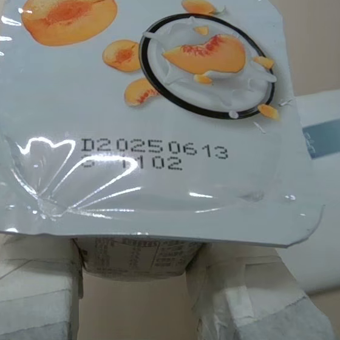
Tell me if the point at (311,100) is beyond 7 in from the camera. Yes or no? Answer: yes
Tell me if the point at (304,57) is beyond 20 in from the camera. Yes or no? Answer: no
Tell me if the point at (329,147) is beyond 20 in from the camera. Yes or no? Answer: no
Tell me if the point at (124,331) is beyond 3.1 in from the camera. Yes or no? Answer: yes
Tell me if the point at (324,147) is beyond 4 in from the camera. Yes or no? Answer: yes
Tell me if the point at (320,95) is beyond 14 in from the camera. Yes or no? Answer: no
